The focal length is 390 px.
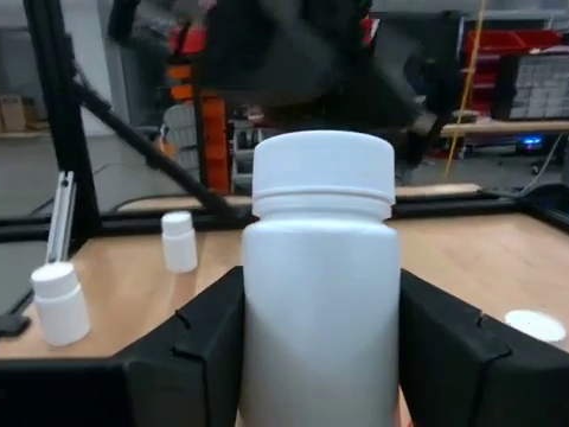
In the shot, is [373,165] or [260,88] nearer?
[373,165]

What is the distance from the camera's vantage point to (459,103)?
0.709 ft

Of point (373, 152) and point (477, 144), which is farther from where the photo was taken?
point (477, 144)

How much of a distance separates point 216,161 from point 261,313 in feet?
8.388

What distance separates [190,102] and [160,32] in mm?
2611

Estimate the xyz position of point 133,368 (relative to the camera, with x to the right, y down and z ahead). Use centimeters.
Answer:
(-1.5, 1.6, 3.8)

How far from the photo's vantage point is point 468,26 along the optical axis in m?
4.336

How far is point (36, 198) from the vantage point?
10.088 ft

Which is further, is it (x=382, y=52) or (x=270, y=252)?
(x=382, y=52)

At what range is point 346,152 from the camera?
82mm

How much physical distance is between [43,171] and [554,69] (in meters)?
4.424

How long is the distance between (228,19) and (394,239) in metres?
0.126

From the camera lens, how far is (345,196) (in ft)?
0.269

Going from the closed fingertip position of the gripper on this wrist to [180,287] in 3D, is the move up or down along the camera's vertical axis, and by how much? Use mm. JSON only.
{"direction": "down", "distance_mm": 69}

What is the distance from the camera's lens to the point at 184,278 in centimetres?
47.5

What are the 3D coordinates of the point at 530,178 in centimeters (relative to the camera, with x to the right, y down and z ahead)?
(228.6, -32.5, 359.0)

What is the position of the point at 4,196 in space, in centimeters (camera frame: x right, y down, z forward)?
(-234.8, -14.4, 312.7)

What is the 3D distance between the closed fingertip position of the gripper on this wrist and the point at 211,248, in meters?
0.463

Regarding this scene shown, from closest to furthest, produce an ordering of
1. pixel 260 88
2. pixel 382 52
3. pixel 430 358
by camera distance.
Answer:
pixel 430 358, pixel 260 88, pixel 382 52

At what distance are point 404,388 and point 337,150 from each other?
0.056m

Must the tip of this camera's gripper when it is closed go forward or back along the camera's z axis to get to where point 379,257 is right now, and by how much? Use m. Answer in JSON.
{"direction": "back", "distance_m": 0.027}

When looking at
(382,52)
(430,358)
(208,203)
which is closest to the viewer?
(430,358)

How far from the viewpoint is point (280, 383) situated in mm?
79

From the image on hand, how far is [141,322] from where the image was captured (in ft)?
1.280

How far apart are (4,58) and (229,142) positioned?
4309 mm

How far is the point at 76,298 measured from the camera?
353mm

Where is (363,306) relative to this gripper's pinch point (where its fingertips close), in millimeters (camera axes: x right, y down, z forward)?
(8, 0, -30)
